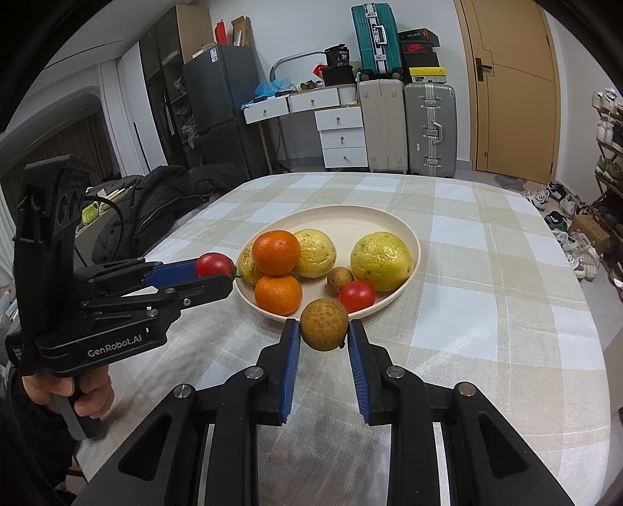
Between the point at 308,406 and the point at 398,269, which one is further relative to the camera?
the point at 398,269

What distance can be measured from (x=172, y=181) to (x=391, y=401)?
3.218 feet

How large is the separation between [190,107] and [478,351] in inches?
134.32

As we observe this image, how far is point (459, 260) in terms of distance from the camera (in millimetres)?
250

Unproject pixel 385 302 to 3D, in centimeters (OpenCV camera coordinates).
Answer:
(5.0, 2.7, 18.6)

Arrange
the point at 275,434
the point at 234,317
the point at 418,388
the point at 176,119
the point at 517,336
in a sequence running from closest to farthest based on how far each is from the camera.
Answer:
1. the point at 418,388
2. the point at 275,434
3. the point at 517,336
4. the point at 234,317
5. the point at 176,119

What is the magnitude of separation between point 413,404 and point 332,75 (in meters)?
2.335

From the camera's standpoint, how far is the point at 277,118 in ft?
8.300

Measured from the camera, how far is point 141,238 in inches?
23.78

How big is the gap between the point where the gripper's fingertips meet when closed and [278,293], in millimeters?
83

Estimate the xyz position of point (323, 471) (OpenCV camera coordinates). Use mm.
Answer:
(0, 131, 113)

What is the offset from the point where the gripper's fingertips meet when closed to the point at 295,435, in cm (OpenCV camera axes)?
(-2.0, 7.9, 0.6)

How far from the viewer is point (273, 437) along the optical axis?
135mm

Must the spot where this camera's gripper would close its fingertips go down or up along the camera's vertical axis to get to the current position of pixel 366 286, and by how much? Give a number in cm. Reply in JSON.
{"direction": "up", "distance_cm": 2.2}

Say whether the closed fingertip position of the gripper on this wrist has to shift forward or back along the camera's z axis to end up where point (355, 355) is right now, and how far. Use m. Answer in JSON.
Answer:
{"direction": "back", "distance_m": 0.035}

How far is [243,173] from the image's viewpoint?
43.70 inches

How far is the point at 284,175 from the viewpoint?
0.576m

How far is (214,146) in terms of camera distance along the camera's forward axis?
8.004 feet

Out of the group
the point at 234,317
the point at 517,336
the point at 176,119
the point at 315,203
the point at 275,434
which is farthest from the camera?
the point at 176,119

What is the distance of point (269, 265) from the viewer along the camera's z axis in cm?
20.1

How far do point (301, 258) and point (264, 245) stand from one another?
0.044 m

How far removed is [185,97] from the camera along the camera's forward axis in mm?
2103

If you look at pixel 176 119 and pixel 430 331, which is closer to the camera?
pixel 430 331

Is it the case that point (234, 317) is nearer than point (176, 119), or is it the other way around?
point (234, 317)

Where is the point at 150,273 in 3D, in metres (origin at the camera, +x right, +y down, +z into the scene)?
(-0.139, 0.003, 0.157)

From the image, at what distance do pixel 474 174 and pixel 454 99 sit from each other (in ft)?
3.583

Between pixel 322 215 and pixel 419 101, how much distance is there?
1809 millimetres
